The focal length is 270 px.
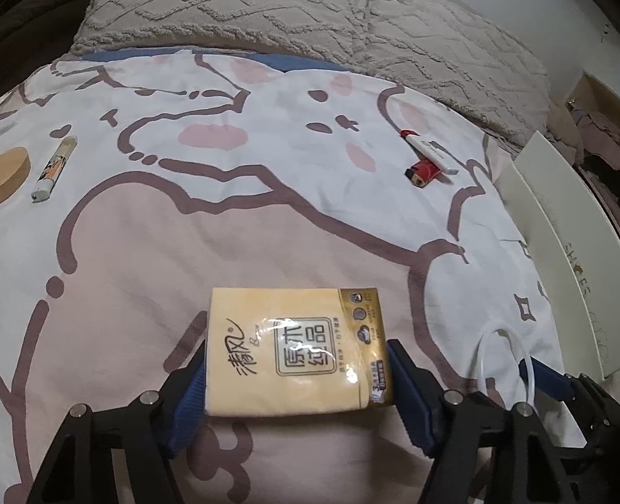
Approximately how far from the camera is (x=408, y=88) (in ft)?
0.989

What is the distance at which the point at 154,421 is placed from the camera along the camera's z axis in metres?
0.058

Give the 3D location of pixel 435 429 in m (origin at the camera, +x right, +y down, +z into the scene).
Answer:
(0.038, 0.051, 0.059)

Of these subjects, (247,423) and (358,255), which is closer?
(247,423)

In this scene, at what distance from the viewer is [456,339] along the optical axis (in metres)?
0.138

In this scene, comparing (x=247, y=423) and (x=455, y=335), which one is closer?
(x=247, y=423)

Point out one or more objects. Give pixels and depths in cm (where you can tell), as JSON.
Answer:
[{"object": "white USB stick", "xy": [429, 149], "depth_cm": 25.2}, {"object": "cartoon-print bedsheet", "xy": [257, 219], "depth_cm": 15.7}, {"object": "grey textured pillow", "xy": [301, 15]}, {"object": "yellow tissue pack", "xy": [296, 349], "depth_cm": 9.4}, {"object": "white shoe box", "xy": [580, 259]}, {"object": "patterned lighter", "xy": [54, 167]}]

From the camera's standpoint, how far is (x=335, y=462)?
0.089 m

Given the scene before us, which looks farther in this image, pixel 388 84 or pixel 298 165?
pixel 388 84

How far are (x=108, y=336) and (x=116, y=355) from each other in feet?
0.034

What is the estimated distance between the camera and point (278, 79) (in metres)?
0.291

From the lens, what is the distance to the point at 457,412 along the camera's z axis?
6.1cm

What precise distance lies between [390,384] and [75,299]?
15.3cm

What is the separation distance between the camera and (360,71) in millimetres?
448

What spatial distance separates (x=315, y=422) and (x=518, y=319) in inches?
7.29

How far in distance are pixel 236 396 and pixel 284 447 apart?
3.5 cm

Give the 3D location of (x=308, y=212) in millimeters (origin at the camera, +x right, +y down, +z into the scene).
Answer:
(-1, -25, 169)

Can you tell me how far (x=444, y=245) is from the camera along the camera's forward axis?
0.181 metres
